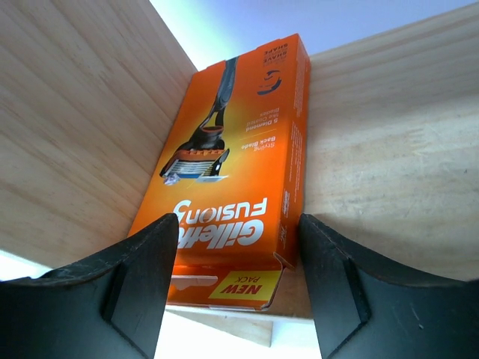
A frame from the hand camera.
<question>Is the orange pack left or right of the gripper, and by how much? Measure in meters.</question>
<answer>0.002 meters to the left</answer>
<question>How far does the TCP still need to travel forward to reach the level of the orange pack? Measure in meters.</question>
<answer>0.026 meters</answer>
